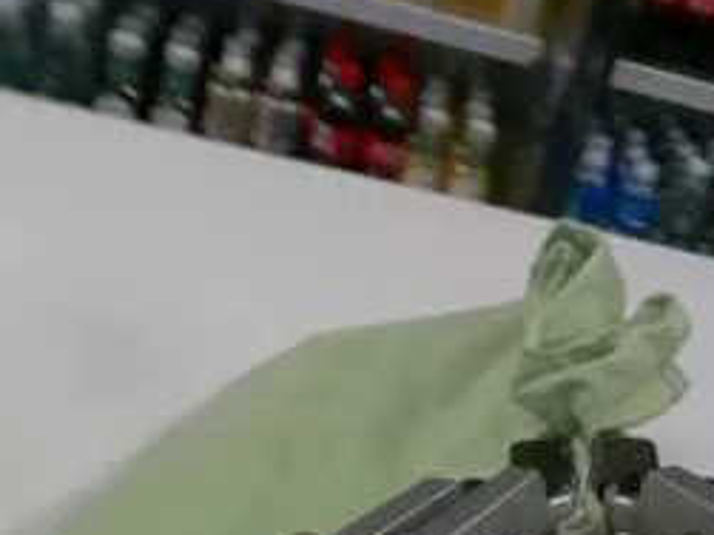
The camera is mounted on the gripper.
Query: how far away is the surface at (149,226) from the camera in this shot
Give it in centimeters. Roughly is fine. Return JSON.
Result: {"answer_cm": 53}
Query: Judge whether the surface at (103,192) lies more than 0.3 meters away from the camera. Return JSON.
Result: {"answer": true}
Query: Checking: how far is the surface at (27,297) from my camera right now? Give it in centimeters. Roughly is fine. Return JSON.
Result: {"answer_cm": 46}
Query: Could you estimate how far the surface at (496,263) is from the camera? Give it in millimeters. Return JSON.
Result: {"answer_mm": 581}
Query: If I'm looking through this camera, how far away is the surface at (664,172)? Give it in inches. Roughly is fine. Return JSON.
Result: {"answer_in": 57}
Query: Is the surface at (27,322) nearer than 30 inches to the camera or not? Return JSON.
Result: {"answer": true}
